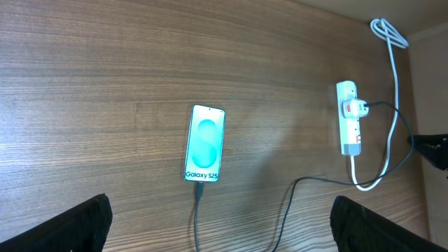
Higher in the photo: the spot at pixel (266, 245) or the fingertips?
the fingertips
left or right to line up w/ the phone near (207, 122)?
left
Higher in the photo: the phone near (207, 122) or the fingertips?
the phone near (207, 122)
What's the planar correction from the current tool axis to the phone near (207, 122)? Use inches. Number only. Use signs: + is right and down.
-1.3, 4.6
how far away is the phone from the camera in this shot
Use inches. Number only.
17.6
